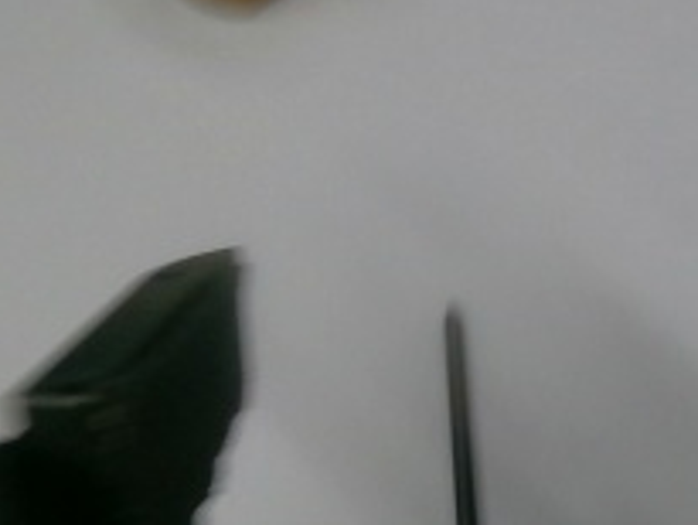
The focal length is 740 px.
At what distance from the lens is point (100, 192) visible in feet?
0.930

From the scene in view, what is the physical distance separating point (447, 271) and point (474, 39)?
0.362 feet

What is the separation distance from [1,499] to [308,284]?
0.186 meters

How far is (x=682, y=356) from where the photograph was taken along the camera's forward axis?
214 millimetres

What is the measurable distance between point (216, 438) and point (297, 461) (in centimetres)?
13.7

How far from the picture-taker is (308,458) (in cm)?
21.8

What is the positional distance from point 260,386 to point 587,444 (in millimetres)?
100

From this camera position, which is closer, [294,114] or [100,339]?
[100,339]

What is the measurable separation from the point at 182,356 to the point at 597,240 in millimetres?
191

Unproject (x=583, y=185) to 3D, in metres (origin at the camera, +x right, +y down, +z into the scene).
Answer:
(0.083, -0.027, 0.252)

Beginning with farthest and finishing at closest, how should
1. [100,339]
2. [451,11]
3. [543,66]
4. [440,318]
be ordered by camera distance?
[451,11]
[543,66]
[440,318]
[100,339]

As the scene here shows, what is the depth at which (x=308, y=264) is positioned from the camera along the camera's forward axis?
0.831 feet

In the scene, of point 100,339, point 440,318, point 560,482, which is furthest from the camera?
point 440,318

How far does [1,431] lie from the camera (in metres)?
0.239

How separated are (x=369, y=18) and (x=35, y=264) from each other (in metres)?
0.161

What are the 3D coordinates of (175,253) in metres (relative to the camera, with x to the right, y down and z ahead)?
(-0.059, -0.003, 0.264)

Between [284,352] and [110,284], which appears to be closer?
[284,352]

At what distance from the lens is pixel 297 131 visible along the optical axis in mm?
286

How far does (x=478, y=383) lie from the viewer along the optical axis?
221mm

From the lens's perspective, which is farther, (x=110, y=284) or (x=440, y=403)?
(x=110, y=284)

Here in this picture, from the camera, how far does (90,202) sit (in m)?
0.282

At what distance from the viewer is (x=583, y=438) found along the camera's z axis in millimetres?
207

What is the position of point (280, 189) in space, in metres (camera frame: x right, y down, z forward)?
(-0.023, -0.026, 0.272)
